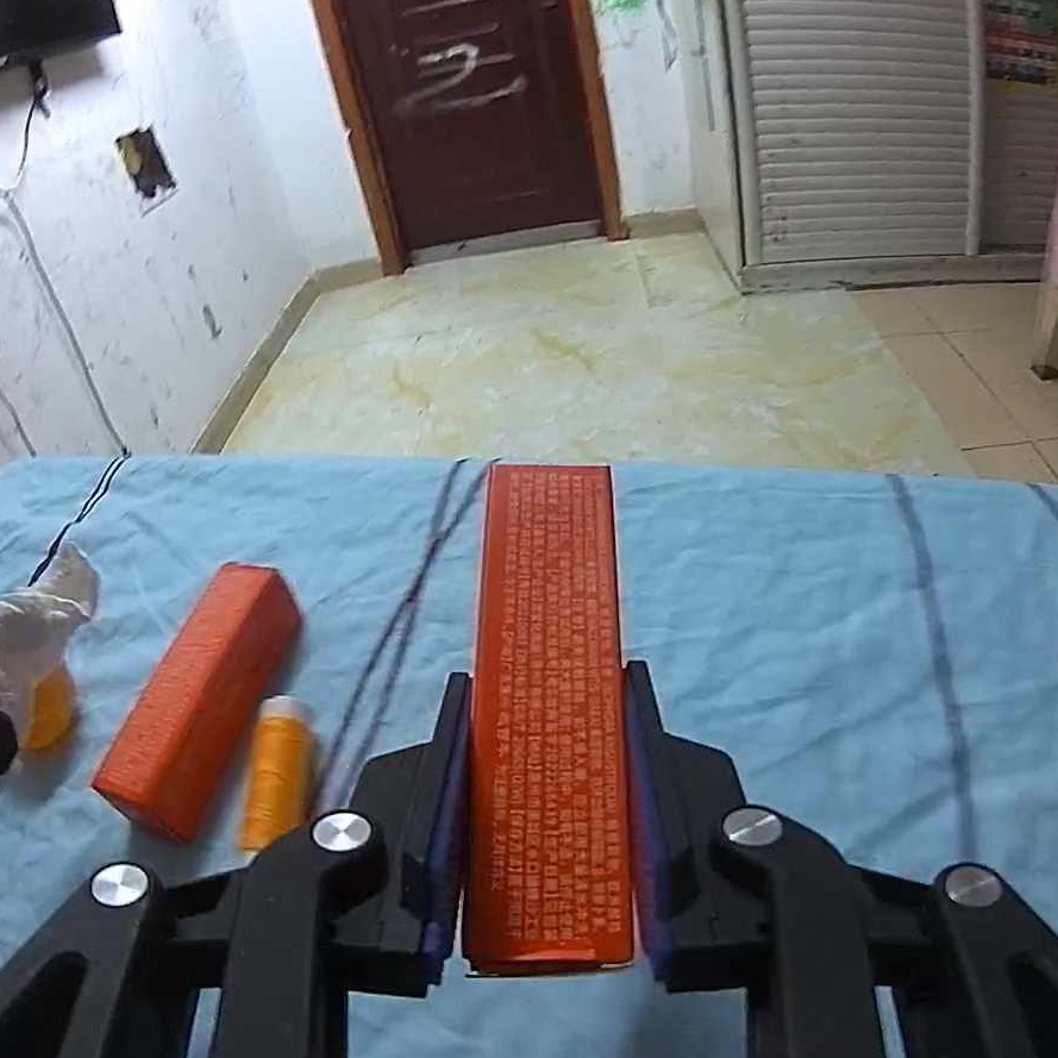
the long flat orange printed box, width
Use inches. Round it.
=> 1
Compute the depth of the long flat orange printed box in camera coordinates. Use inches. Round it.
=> 4
